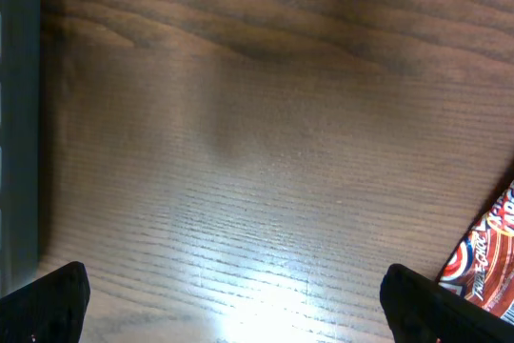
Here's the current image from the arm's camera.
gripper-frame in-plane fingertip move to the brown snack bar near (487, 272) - right: 16 centimeters / down: 7 centimeters
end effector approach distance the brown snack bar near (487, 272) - 7 centimeters
